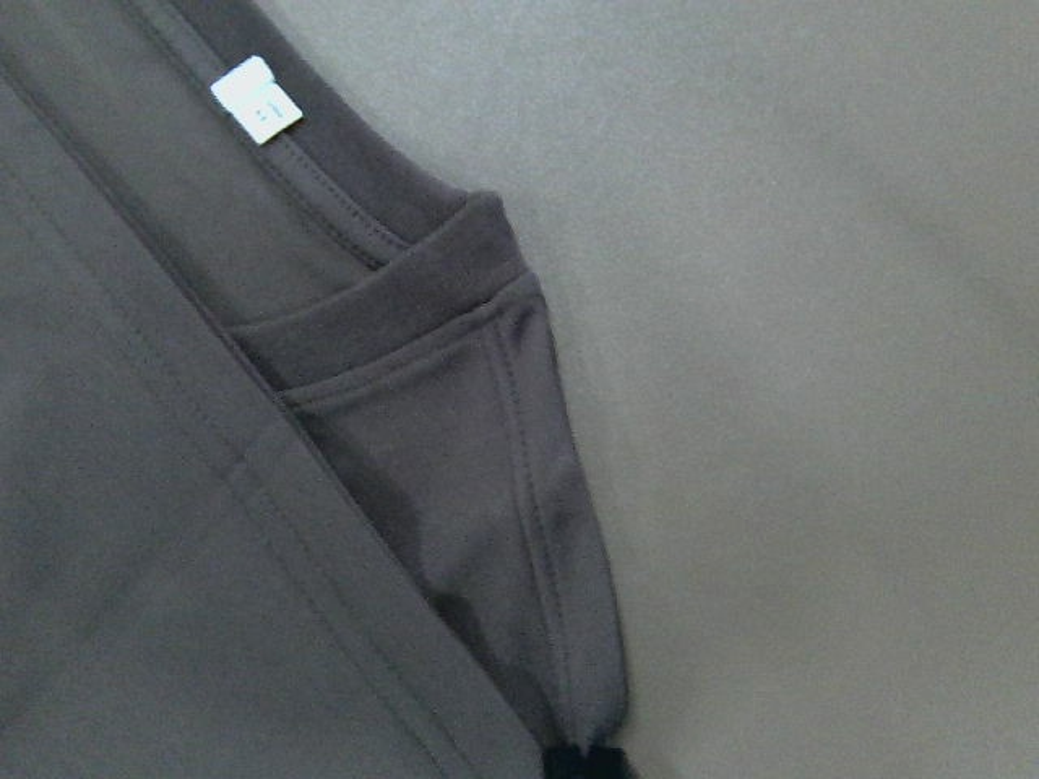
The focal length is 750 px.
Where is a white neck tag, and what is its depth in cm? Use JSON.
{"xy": [262, 101], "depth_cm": 17.0}
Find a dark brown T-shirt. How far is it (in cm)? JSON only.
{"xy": [489, 489], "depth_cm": 16.0}
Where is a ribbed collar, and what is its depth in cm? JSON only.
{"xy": [408, 292], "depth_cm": 16.3}
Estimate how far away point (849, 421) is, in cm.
15.2
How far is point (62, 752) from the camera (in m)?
0.172
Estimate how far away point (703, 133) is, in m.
0.158
